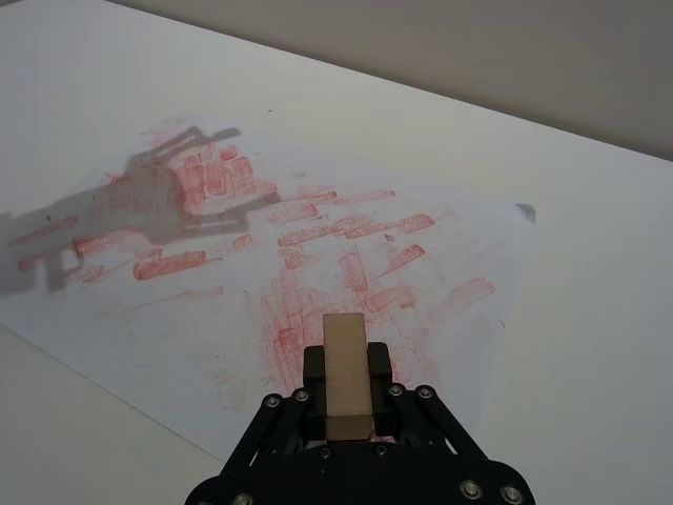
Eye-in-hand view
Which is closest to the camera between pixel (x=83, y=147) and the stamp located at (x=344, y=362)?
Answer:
stamp located at (x=344, y=362)
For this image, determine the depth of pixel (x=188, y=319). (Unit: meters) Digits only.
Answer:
0.226
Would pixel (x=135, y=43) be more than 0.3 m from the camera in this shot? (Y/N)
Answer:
Y.
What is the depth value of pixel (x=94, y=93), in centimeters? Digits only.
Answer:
35.1
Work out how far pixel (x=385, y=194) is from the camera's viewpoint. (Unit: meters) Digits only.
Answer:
0.269
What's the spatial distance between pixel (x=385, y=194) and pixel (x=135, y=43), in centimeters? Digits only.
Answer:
31.0
